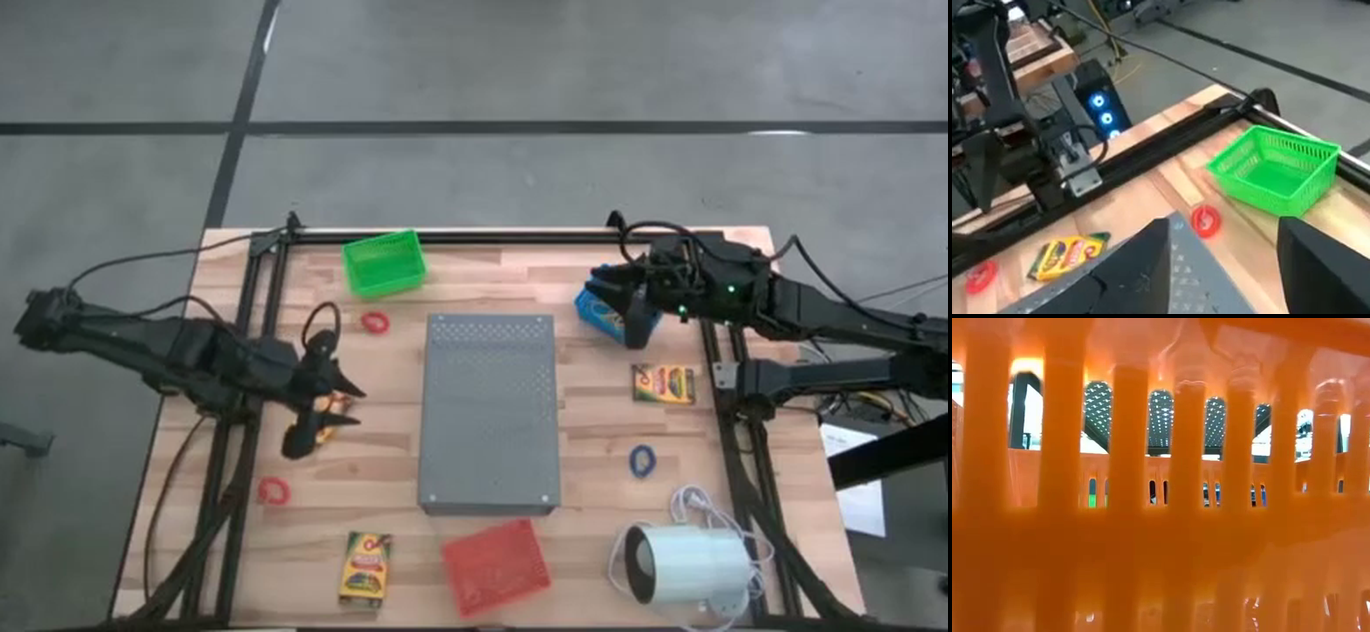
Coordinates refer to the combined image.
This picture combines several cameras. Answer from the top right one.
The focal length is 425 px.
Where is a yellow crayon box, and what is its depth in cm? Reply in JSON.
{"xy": [1068, 252], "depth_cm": 62.8}
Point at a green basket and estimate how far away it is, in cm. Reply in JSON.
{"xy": [1274, 171], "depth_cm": 63.0}
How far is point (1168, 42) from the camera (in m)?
4.186
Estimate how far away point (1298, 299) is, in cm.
9.1
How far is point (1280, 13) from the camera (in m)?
3.726
